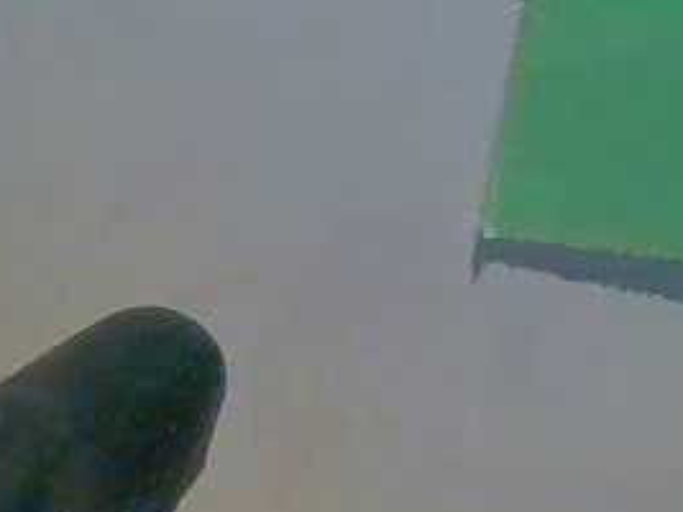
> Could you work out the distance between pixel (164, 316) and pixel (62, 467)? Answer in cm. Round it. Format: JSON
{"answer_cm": 3}
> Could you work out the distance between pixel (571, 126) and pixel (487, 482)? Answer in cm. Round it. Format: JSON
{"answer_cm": 18}
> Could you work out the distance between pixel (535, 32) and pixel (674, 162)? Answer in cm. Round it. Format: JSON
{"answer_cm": 6}
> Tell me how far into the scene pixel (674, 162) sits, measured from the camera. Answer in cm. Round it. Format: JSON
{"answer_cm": 32}
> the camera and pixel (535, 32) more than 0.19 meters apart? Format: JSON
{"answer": true}
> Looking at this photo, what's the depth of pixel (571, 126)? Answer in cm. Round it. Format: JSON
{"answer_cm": 31}
